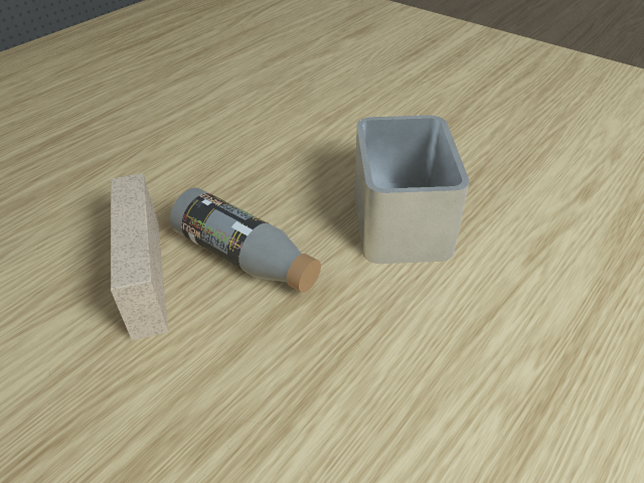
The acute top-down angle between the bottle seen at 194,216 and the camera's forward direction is 53°.
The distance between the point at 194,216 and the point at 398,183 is 21 cm.
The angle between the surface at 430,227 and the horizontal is 90°.
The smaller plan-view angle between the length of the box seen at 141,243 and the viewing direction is 15°.
